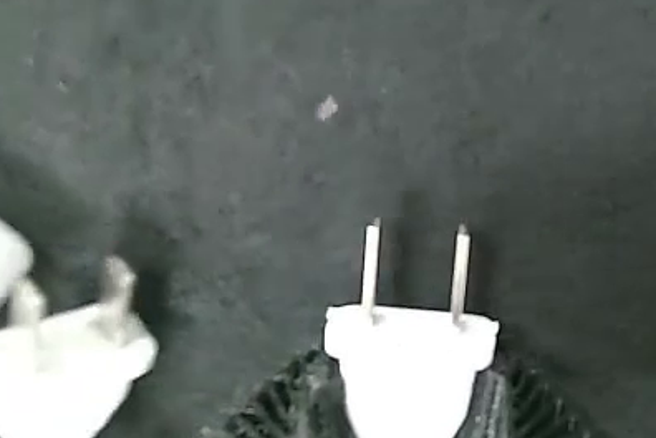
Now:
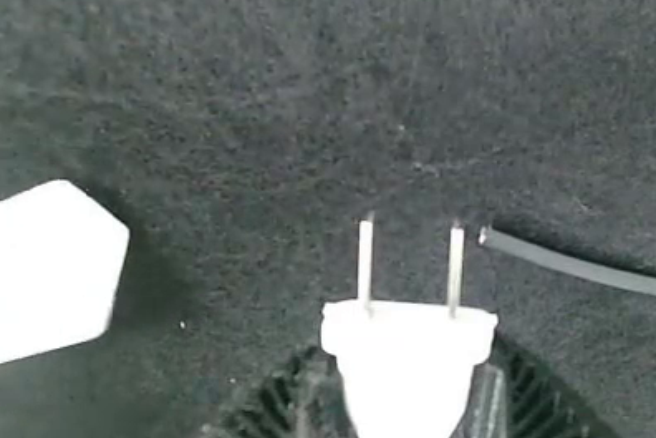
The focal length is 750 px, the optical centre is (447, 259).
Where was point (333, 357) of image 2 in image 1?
moved
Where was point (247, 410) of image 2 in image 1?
on the gripper
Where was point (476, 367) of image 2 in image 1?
moved
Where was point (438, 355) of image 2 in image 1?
moved
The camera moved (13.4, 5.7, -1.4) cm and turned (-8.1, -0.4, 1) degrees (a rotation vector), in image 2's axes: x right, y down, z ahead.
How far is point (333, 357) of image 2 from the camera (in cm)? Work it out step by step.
Same point in image 1: it moved, so can't triangulate
Depth by eye ≈ 12.2 cm
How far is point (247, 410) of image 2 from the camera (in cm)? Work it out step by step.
Same point in image 1: it moves with the camera, so can't triangulate
Depth by eye ≈ 10.9 cm
